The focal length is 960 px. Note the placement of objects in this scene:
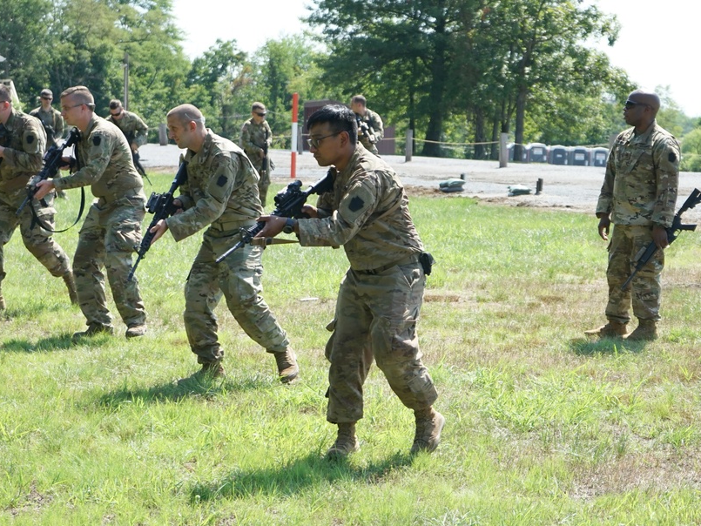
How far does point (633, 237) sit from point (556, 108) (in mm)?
49568

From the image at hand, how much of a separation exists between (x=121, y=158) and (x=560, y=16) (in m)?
48.8

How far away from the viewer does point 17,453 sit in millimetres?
5194

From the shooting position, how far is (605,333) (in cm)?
858

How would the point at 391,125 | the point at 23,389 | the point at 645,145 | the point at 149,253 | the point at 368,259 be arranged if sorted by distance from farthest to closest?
1. the point at 391,125
2. the point at 149,253
3. the point at 645,145
4. the point at 23,389
5. the point at 368,259

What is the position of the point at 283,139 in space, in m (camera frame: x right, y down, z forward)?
(-4.26, -7.83, 60.69)

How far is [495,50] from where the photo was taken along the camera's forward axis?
172 ft

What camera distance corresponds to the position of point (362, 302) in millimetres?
5253

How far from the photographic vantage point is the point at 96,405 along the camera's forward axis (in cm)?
615

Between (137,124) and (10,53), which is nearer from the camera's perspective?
(137,124)

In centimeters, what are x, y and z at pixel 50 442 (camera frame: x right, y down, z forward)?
(-172, 103, 542)

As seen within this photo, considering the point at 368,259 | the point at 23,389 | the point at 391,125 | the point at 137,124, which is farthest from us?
the point at 391,125

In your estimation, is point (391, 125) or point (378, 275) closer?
point (378, 275)

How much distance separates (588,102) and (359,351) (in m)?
56.2

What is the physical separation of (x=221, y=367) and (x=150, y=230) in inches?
46.5

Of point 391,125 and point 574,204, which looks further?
point 391,125

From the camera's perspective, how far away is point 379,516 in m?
4.47

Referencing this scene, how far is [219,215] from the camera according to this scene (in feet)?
21.5

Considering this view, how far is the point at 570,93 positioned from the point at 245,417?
51720 mm

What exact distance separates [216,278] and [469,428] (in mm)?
2159

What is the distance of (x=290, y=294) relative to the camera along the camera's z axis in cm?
1038

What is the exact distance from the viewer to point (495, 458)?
17.6 feet

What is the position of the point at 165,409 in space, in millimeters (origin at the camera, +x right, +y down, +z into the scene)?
(-1172, 931, 6043)
